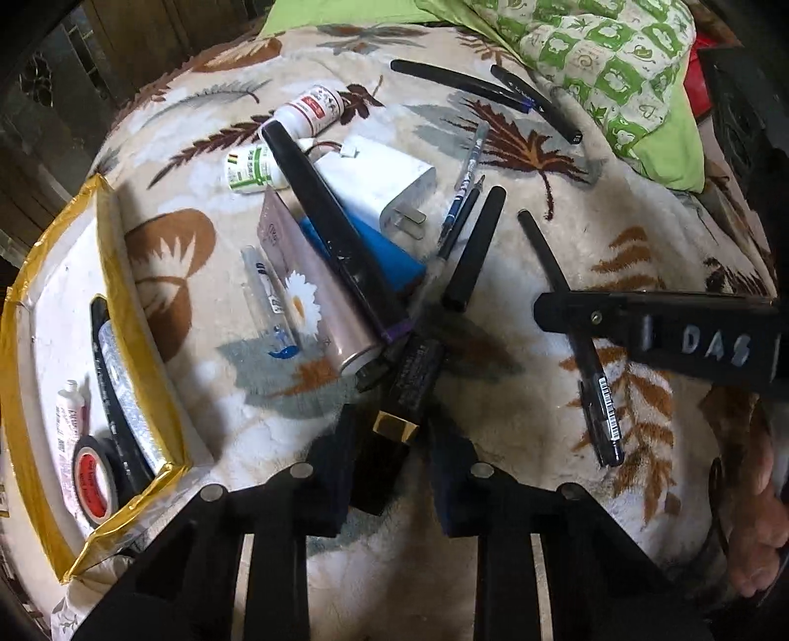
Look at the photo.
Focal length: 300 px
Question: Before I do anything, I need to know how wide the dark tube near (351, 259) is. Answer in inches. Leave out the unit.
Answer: 0.6

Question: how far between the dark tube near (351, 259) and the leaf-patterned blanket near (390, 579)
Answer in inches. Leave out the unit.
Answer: 5.4

